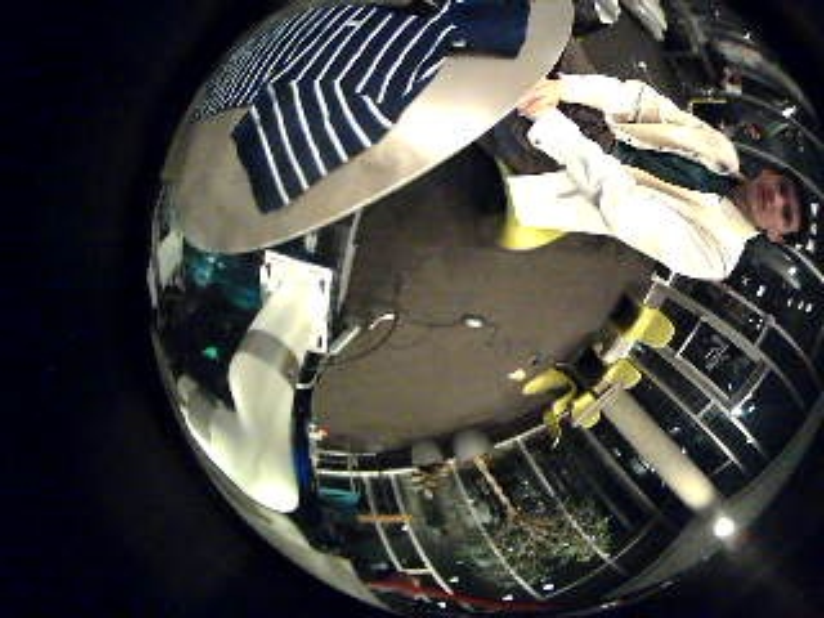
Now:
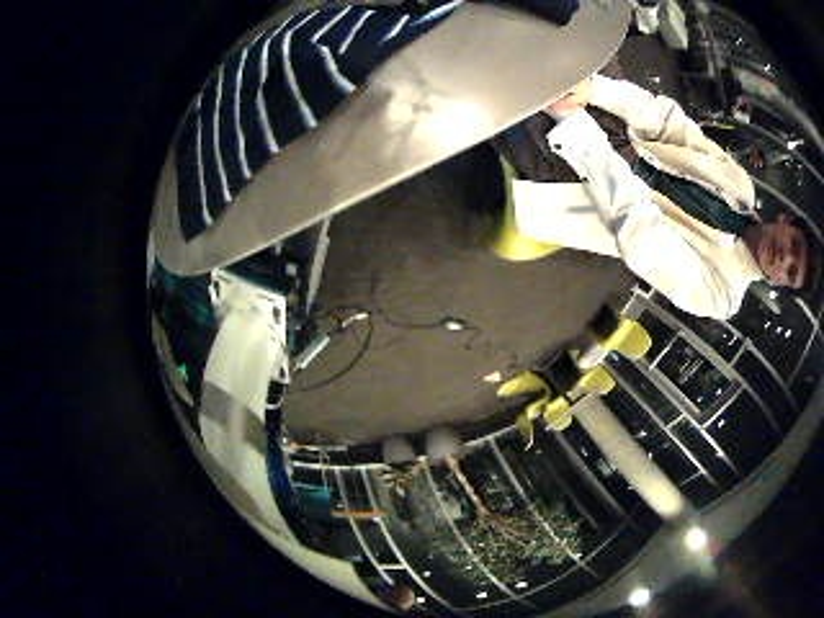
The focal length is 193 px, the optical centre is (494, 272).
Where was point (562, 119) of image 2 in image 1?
[537, 119]
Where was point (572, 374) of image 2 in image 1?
[598, 370]
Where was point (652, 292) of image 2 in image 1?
[671, 277]
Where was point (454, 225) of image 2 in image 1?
[466, 226]
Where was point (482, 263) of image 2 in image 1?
[497, 262]
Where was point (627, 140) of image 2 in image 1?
[604, 126]
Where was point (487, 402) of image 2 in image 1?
[513, 401]
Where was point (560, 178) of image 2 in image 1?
[546, 169]
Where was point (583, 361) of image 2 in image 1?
[607, 356]
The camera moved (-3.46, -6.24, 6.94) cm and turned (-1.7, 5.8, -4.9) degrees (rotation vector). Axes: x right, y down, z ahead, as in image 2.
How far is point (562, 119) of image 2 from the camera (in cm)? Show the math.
Match in image 1: (537, 119)
Lens distortion: too large to triangulate
Depth by eye: about 27.8 cm
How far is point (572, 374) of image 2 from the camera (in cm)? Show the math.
Match in image 1: (598, 370)
Lens distortion: too large to triangulate
Depth by eye: about 244.7 cm
